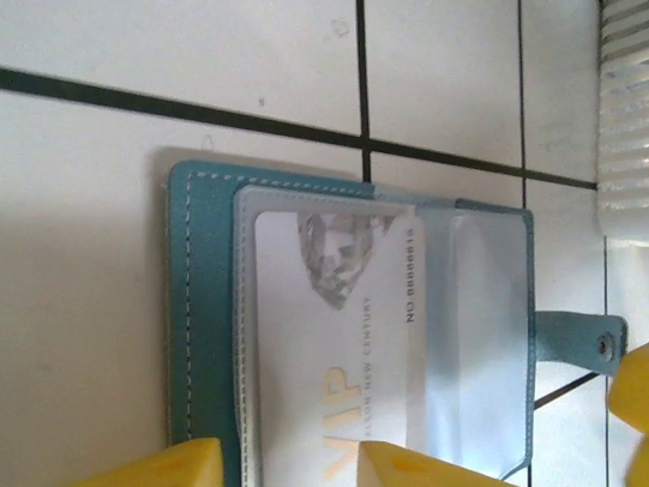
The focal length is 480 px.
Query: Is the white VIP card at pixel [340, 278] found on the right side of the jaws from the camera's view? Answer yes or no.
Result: yes
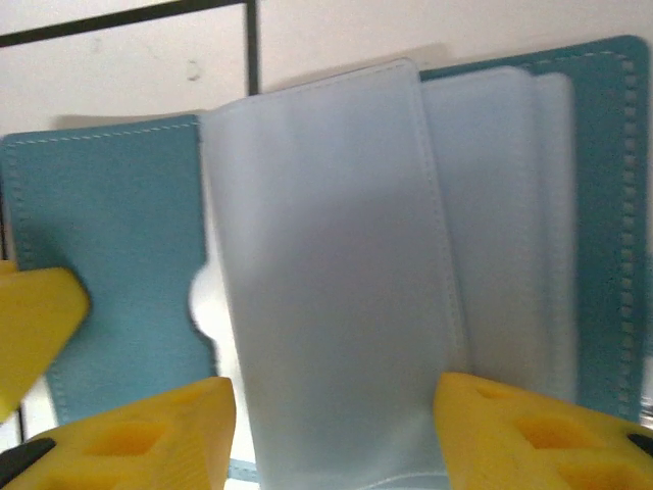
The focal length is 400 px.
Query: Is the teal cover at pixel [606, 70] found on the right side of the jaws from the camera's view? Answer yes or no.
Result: yes
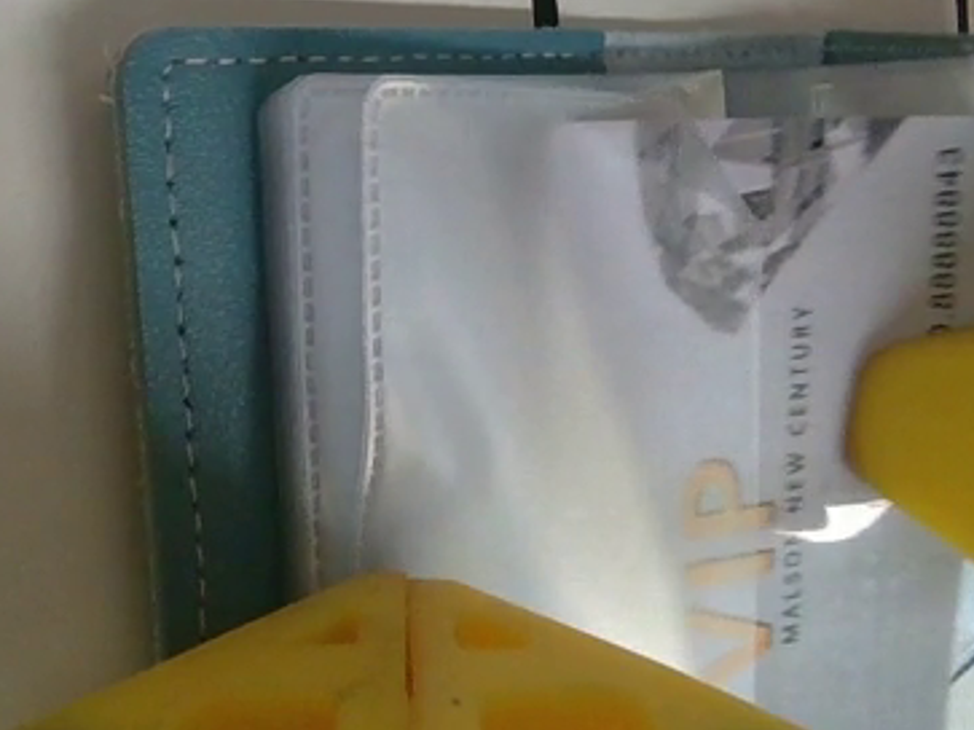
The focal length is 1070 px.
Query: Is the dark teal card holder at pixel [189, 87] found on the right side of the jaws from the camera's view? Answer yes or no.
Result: no
